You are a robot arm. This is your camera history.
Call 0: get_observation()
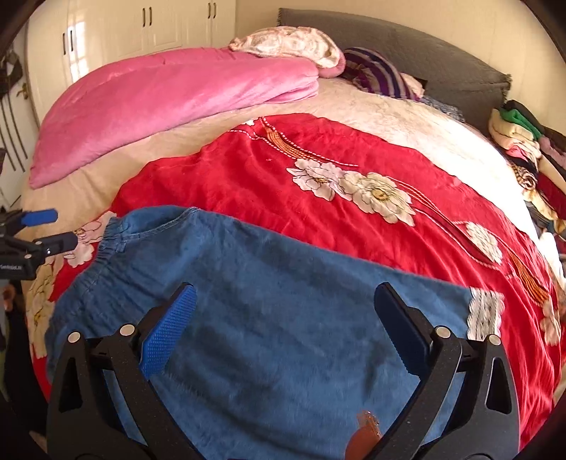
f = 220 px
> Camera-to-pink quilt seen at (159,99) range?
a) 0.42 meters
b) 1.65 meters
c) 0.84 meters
a
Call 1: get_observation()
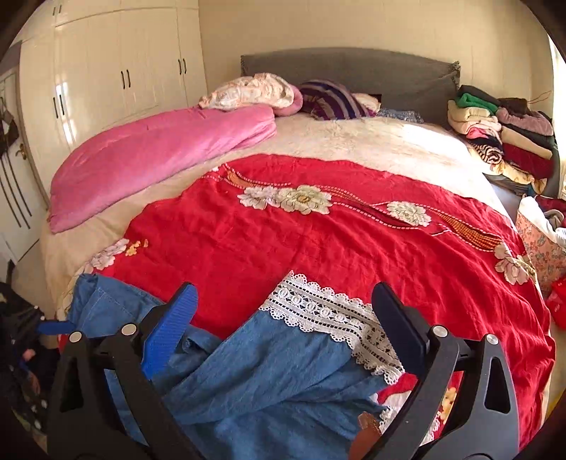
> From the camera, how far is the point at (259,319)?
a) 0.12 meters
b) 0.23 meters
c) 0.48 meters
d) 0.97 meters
b
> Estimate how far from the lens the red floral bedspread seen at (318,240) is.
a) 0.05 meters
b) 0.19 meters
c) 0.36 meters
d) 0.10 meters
c
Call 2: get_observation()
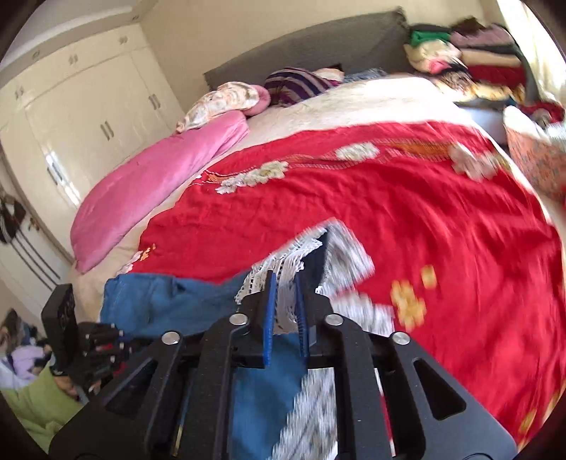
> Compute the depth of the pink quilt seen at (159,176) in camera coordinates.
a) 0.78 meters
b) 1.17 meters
a
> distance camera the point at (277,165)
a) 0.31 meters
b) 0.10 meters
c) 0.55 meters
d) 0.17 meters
c
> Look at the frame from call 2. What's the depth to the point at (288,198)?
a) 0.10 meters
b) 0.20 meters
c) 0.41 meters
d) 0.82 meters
c
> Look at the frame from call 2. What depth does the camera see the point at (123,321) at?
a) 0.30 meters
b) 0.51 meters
a
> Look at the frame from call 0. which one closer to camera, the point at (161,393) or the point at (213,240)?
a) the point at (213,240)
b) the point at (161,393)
b
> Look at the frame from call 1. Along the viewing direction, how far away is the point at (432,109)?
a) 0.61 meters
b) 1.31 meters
b
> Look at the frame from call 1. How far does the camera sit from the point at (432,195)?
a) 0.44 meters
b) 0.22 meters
a
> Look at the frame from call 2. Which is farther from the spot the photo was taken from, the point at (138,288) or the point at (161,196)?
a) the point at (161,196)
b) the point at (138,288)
a
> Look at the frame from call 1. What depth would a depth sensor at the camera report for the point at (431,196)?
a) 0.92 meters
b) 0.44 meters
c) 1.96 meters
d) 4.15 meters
b
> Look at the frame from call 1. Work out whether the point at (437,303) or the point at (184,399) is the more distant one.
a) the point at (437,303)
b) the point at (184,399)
a
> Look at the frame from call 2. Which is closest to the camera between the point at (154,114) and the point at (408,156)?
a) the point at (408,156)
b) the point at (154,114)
a
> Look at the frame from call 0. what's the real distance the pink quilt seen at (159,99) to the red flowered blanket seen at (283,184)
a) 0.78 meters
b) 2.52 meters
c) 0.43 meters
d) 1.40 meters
c
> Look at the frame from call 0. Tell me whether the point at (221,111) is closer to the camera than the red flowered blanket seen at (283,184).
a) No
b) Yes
a
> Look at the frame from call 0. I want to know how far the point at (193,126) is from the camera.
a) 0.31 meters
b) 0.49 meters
b
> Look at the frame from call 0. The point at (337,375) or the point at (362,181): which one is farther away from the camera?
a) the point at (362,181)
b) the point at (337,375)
a
